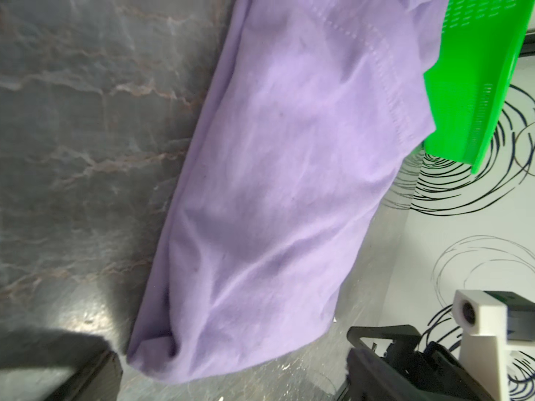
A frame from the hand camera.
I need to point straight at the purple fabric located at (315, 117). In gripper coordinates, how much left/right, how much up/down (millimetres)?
36 millimetres to the right, 78 millimetres up
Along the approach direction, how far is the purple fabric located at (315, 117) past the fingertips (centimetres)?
approximately 5.1 centimetres
